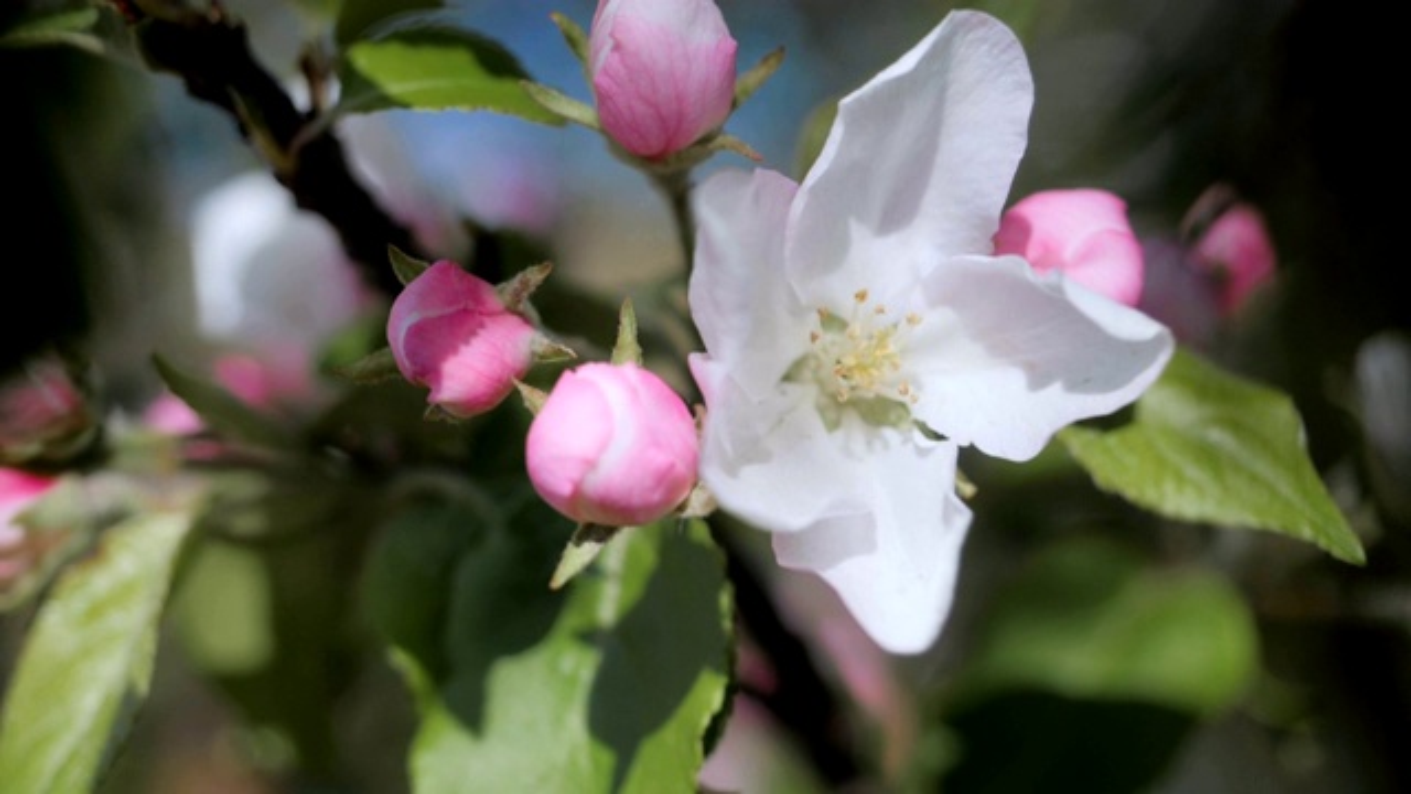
Input: In the actual world, the cluster of buds at 576,422 is how far from the small green leaflet at 435,73, in cm? Leave out the unit.
Output: 4
Input: camera distance: the cluster of buds at 576,422 less than the green leaf at 1116,634?
Output: yes
Input: is the white petal at 916,159 further away than 7 cm from cam
Output: yes
Input: what is distance of the white apple blossom to the camera
Use cm. Leave out the unit.
Output: 17
